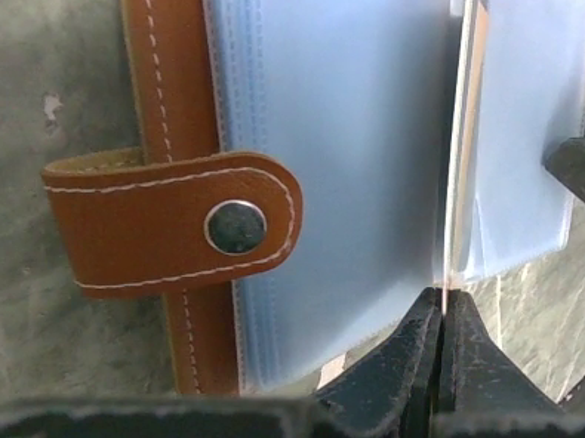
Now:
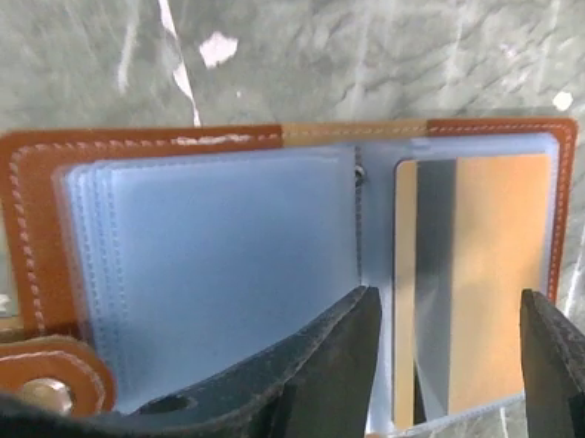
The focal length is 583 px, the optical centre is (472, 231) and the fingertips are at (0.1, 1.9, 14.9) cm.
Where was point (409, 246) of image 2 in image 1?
[480, 78]
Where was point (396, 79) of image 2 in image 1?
out of view
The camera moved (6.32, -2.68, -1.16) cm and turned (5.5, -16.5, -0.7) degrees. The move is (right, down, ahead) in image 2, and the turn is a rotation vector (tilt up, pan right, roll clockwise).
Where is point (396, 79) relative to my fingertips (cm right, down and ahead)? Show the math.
Match in image 1: out of view, so can't triangulate
Depth by eye ≈ 16.4 cm
Right of the camera = (x − centre x) × depth / focal length = (396 − 472) × 16.4 / 583 = -2.1 cm
Down from the camera = (y − centre y) × depth / focal length = (79 − 231) × 16.4 / 583 = -4.3 cm
Offset = (right, down, depth) − fingertips = (-2.1, -4.3, 16.4) − (0.1, 1.9, 14.9) = (-2.2, -6.2, 1.5) cm
If I closed now, would that point be between the fingertips? no
